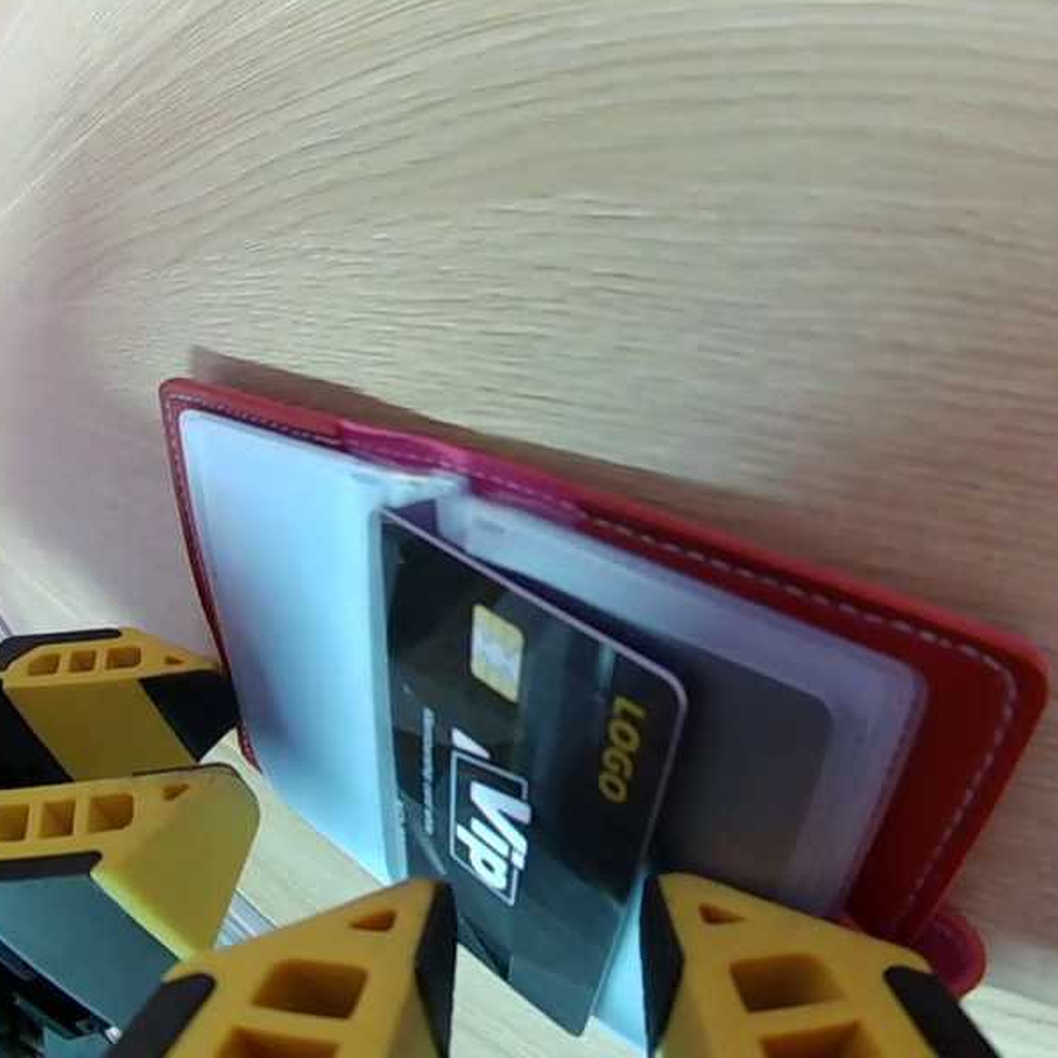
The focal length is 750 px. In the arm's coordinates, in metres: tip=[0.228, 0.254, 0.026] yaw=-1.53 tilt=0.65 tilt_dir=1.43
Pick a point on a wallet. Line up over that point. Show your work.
Wallet: at (276, 477)
Going straight down, the gripper lands at: (590, 877)
Error right in the picture ≈ -0.066 m
Error up in the picture ≈ 0.045 m
Picture right, in the arm's axes = (cos(yaw), sin(yaw)) = (cos(-1.53), sin(-1.53)) = (0.041, -0.999)
Picture up, in the arm's axes = (-sin(yaw), cos(yaw)) = (0.999, 0.041)
Move = error right * picture right + error up * picture up = -0.066 * (0.041, -0.999) + 0.045 * (0.999, 0.041) = (0.042, 0.068) m
New position = tip + move = (0.228, 0.254) + (0.042, 0.068) = (0.270, 0.322) m
Length of the move = sqrt(0.042^2 + 0.068^2) = 0.080 m
Lined up before moving (within 0.02 m)? 0.080 >= 0.02, so no
